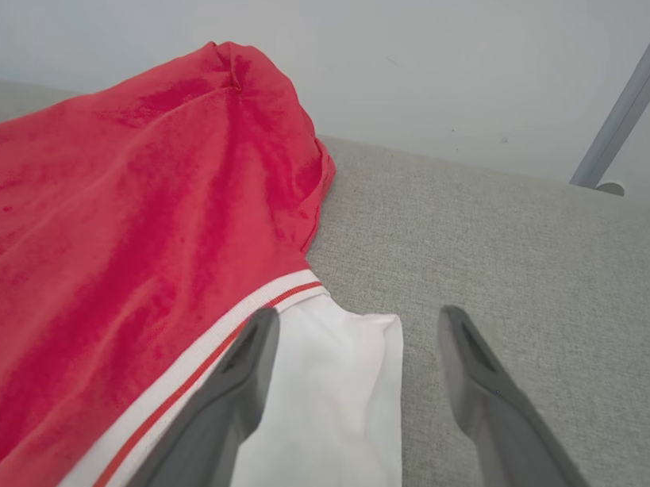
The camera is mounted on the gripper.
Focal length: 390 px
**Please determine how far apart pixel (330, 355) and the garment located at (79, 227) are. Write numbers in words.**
One hundred fifty-three millimetres

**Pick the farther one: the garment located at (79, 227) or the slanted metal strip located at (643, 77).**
The slanted metal strip

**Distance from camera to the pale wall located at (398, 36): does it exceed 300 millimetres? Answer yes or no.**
Yes

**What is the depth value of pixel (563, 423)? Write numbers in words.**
One hundred seventy-seven millimetres

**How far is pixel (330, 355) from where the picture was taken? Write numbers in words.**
One hundred eighty-seven millimetres

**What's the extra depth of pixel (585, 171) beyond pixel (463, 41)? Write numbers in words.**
One hundred seven millimetres

